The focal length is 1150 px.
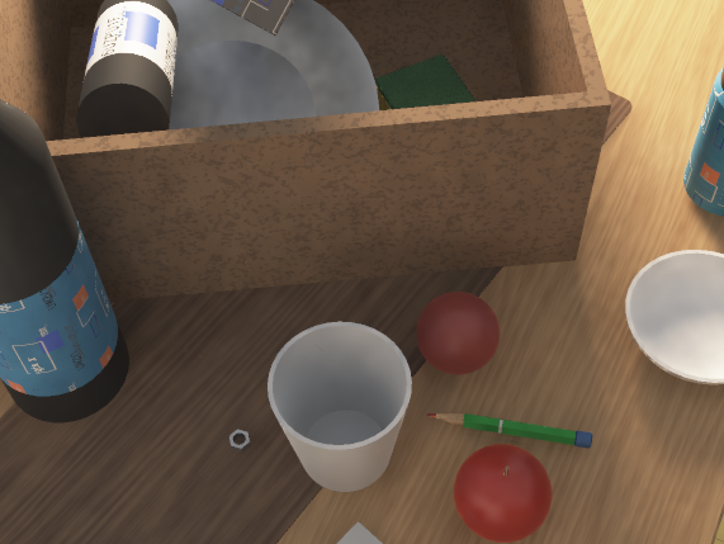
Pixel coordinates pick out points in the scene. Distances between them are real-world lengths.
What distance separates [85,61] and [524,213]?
0.41 metres

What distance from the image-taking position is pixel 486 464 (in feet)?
2.31

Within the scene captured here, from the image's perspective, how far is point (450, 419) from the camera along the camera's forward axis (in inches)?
30.46

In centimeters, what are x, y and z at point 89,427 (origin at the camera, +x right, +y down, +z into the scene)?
(-18.8, 10.8, 78.4)

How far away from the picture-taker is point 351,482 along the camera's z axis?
0.73 metres

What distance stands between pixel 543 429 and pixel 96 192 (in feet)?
1.09

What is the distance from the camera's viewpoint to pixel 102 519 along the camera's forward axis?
74.7 centimetres

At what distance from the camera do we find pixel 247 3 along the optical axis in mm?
719

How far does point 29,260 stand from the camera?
2.091 feet

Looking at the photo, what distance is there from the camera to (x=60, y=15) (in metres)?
0.96

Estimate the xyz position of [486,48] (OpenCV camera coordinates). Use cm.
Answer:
(10.4, -18.7, 96.7)

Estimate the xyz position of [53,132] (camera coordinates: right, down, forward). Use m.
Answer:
(-0.243, -0.110, 0.896)

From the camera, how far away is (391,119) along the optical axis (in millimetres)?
708

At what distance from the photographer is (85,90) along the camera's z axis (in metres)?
0.73
